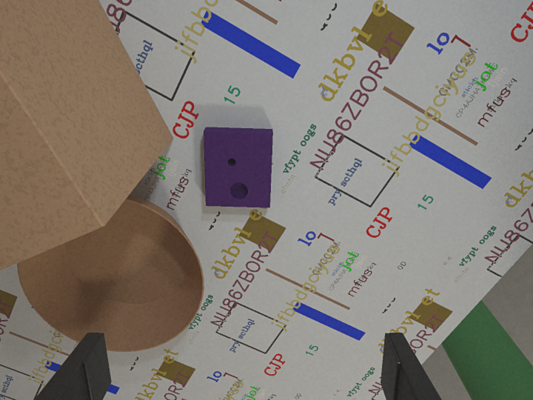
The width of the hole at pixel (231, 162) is 6 mm.
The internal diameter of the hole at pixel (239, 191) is 14 mm.
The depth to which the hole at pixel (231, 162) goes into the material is 8 mm.
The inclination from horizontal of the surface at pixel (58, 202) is 0°.
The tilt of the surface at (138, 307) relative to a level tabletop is 65°.
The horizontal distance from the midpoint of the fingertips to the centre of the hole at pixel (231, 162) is 19 mm.
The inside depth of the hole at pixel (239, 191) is 6 mm.
